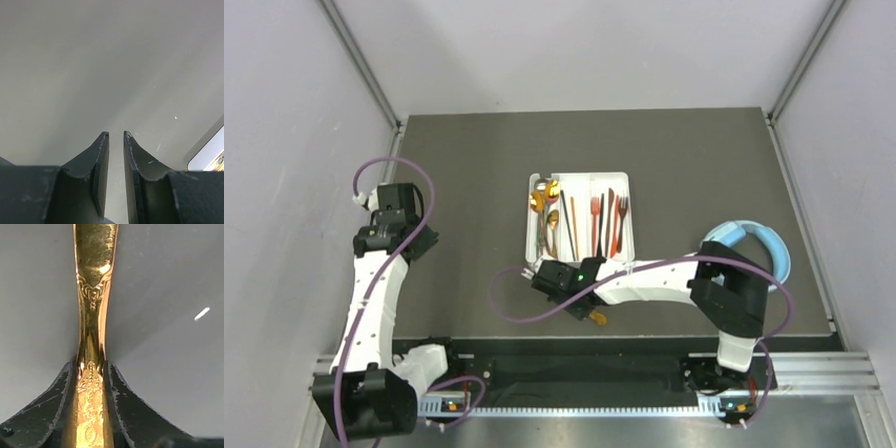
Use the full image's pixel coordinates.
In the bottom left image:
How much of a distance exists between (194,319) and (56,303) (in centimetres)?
6.1

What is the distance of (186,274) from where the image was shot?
5.33 inches

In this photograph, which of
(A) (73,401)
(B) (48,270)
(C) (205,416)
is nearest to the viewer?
(A) (73,401)

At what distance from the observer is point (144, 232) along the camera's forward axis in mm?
122

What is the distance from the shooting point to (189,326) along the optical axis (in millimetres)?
151

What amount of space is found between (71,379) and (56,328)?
0.03 metres

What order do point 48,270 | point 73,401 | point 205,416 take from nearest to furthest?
point 73,401 → point 48,270 → point 205,416

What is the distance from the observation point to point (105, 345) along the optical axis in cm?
14.8

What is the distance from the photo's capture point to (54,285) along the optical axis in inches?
5.03

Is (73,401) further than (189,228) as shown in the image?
No

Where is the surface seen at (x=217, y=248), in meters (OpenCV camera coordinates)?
(0.042, -0.035, 0.131)

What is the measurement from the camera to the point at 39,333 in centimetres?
13.9

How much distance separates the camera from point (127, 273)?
13.0 cm

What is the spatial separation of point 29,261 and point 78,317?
1.22 inches

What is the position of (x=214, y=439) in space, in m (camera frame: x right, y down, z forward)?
(0.011, 0.011, 0.035)

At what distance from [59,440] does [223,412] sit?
143mm

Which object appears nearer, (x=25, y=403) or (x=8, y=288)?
(x=8, y=288)

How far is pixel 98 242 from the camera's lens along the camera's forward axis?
118mm

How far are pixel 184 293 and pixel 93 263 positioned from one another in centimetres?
4.3

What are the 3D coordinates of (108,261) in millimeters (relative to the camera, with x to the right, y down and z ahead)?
(-1, -28, 122)

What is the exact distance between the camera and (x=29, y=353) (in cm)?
14.3

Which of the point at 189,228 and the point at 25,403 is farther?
the point at 25,403
